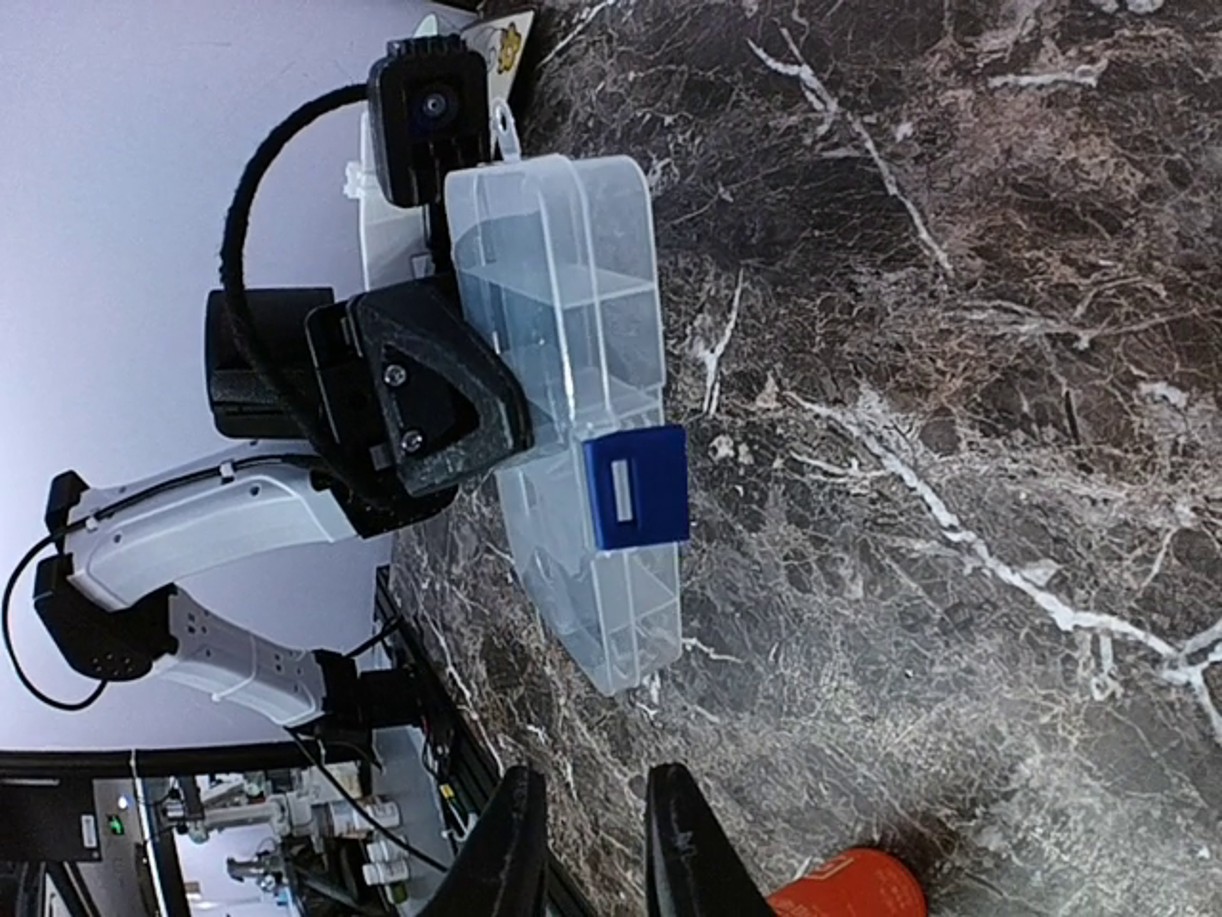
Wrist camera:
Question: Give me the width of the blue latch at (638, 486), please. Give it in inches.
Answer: Best guess: 0.8in.

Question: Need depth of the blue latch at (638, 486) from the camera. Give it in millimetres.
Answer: About 126mm.

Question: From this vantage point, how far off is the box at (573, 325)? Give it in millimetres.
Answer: The depth is 113mm.

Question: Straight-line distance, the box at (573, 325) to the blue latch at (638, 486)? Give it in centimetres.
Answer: It comes to 3.3cm.

